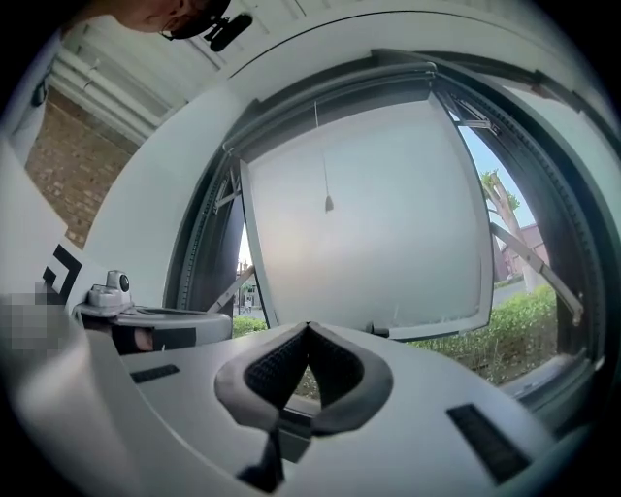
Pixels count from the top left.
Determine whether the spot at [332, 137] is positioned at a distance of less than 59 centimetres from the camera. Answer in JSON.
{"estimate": true}
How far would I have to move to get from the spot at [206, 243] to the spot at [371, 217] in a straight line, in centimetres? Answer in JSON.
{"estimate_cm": 50.6}
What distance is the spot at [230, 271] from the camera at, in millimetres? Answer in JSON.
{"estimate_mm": 489}
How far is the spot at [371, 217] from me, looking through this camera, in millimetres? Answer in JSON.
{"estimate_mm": 415}
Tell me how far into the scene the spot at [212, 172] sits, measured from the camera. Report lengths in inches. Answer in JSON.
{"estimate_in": 17.8}
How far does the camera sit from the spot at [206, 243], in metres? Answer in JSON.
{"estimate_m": 0.394}
